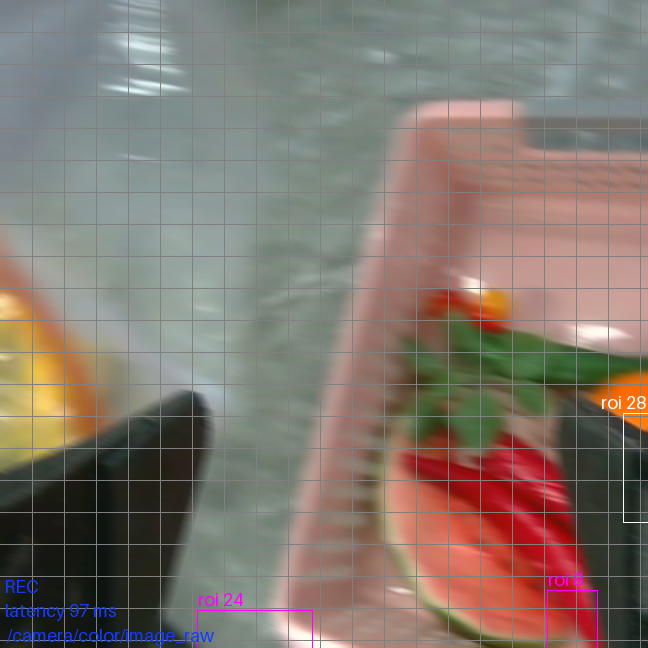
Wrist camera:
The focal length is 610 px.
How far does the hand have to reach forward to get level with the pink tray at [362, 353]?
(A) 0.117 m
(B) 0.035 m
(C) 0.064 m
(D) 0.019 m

A

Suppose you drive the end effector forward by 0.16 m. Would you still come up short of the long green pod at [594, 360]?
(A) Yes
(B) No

B

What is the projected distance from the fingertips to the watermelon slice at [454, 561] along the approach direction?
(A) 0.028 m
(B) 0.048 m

A

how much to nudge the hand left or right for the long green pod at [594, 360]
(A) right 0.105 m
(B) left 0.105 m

A

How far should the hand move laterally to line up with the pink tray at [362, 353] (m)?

Left 0.020 m.

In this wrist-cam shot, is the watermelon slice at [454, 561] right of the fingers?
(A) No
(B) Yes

B

